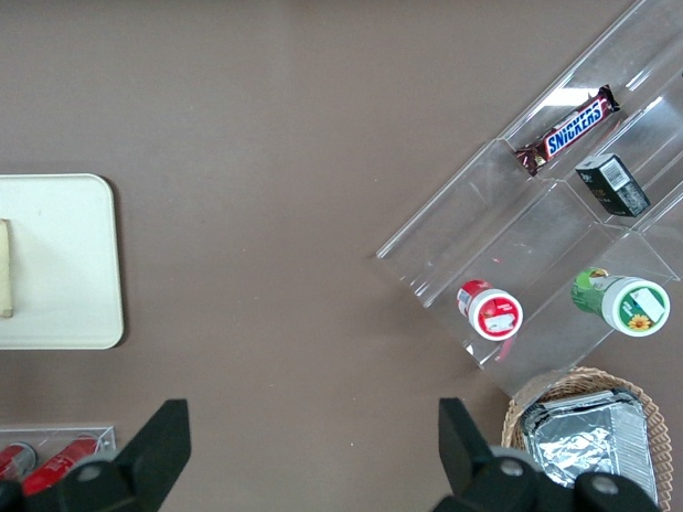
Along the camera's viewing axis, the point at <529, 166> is 54.1 cm out.
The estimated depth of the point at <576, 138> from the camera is 52.6 cm.
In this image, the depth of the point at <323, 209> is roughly 61.3 cm.
